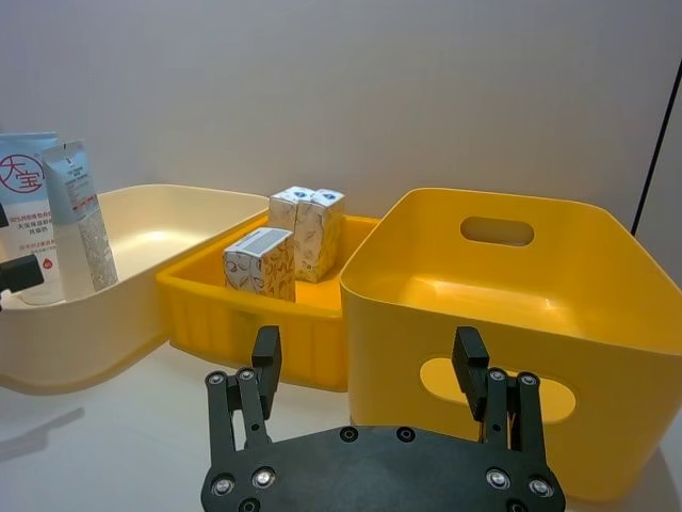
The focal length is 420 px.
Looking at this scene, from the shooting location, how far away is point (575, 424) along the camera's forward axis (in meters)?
0.220

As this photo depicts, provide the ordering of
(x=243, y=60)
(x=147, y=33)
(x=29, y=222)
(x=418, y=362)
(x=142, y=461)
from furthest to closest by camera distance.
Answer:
(x=147, y=33)
(x=243, y=60)
(x=29, y=222)
(x=142, y=461)
(x=418, y=362)

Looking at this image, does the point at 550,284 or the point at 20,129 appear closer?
the point at 550,284

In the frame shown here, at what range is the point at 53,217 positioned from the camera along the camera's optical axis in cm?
35.4

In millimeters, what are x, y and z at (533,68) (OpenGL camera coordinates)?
(192, 188, -418)

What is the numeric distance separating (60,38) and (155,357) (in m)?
0.539

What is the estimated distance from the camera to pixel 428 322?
22.2 centimetres

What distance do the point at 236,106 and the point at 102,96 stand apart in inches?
9.24

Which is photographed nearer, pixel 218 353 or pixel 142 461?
pixel 142 461

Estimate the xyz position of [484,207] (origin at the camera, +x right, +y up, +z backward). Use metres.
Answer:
(0.161, 0.055, -0.476)

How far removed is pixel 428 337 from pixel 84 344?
0.861ft

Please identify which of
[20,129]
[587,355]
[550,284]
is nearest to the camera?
[587,355]

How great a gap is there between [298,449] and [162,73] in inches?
23.61

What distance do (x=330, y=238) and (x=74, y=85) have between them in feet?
1.584

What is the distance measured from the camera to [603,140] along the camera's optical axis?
41.8 cm

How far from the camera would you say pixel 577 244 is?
447 mm

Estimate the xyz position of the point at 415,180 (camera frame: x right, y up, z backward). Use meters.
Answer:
(0.086, 0.090, -0.502)

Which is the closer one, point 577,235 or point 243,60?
point 577,235

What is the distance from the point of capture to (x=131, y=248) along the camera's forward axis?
60.2 centimetres

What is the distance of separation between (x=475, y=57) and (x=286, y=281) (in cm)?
30.3

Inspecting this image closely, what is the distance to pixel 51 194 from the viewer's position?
34.6 cm

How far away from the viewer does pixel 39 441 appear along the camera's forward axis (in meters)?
0.283

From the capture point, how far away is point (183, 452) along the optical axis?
279 mm
